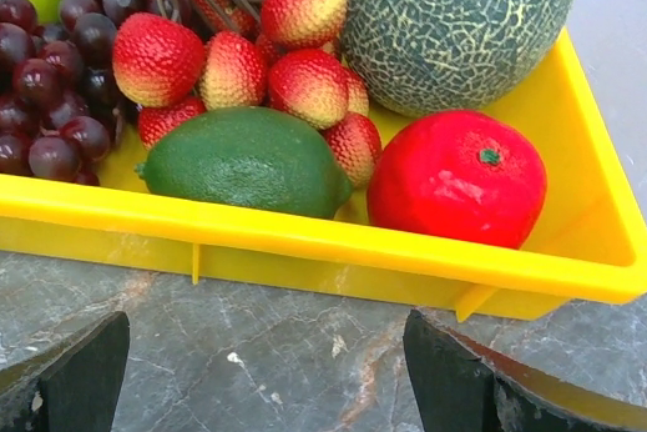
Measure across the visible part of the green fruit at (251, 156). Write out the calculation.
Physical size ~ 7.8 cm
Endpoints: (157, 143), (340, 169)
Apparent size = sqrt((340 - 157)**2 + (169 - 143)**2) = 185 px
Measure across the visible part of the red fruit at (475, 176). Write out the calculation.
Physical size ~ 7.0 cm
Endpoints: (379, 161), (545, 188)
Apparent size = sqrt((545 - 379)**2 + (188 - 161)**2) = 168 px
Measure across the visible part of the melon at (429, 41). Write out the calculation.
Physical size ~ 10.5 cm
Endpoints: (342, 41), (555, 41)
Apparent size = 555 - 342 = 213 px
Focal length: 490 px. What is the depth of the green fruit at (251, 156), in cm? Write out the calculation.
Distance from the camera = focal length * physical size / apparent size = 490 * 7.8 / 185 = 20.7 cm
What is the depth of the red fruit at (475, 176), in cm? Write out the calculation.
Distance from the camera = focal length * physical size / apparent size = 490 * 7.0 / 168 = 20.4 cm
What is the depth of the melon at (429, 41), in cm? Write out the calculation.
Distance from the camera = focal length * physical size / apparent size = 490 * 10.5 / 213 = 24.2 cm
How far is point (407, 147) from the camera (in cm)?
21.0
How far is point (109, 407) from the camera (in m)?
0.132
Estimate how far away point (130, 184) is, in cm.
24.5
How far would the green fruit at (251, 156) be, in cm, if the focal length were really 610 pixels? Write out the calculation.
Distance from the camera = focal length * physical size / apparent size = 610 * 7.8 / 185 = 25.7 cm
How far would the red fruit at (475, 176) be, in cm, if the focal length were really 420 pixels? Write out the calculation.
Distance from the camera = focal length * physical size / apparent size = 420 * 7.0 / 168 = 17.5 cm
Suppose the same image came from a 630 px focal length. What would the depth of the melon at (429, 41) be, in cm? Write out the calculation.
Distance from the camera = focal length * physical size / apparent size = 630 * 10.5 / 213 = 31.1 cm
